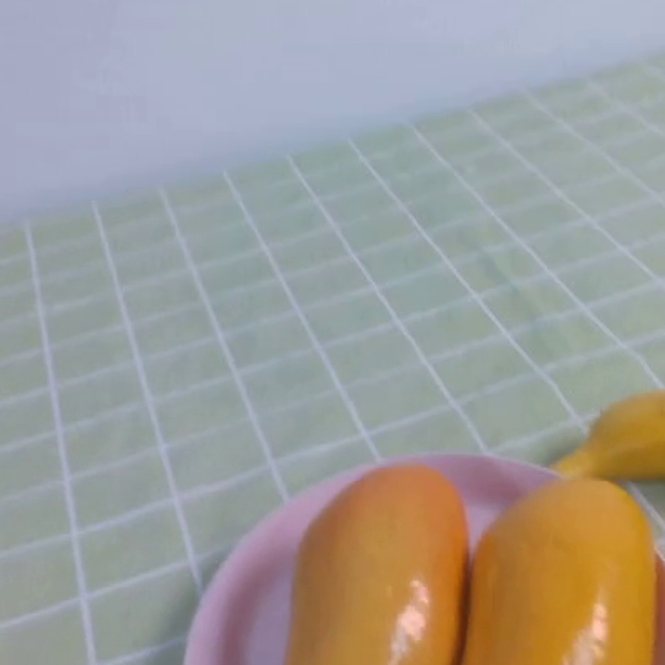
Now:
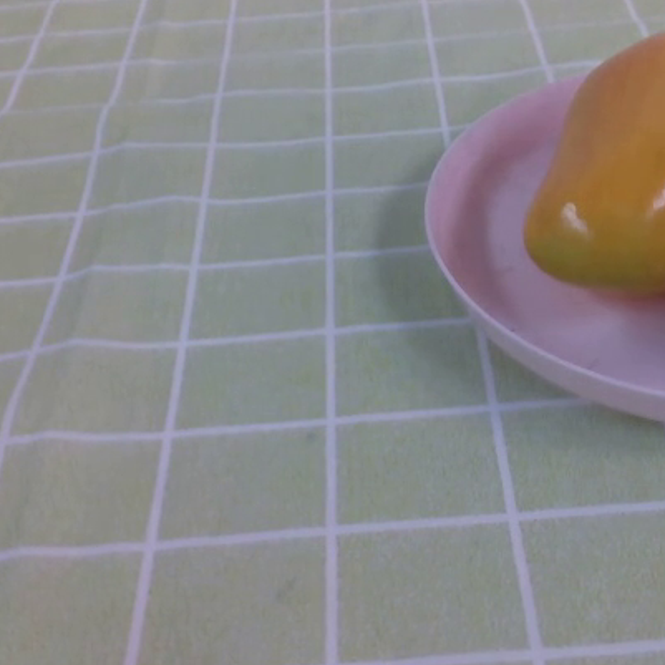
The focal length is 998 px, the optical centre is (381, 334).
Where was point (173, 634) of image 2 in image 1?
out of view
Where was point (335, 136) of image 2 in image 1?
[91, 593]
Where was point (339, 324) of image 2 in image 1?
out of view
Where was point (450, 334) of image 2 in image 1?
out of view
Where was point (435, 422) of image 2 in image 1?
out of view
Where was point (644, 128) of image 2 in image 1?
[356, 611]
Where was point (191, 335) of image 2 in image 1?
out of view
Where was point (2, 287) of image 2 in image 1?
out of view
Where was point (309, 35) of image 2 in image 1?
[47, 464]
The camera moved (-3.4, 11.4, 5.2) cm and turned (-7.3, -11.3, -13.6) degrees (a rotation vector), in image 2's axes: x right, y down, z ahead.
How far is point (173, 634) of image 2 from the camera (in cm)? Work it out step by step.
Match in image 1: out of view, so can't triangulate
Estimated depth ≈ 24.1 cm
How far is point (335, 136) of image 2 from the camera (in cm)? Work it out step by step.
Match in image 1: (91, 593)
Lens distortion: small
Corrected for the turn = (91, 593) rotated by (7.3, 11.3, 13.6) degrees = (263, 406)
Disparity in y = 406 - 136 = 270 px
Pixels from centre = 406 - 334 = 72 px
Depth = (focal length × move down - pixels from centre × move ahead) / disparity = (998 × 11.4 - 72 × 5.2) / 270 = (11377.2 - 374.4) / 270 = 11002.8 / 270 = 40.8 cm
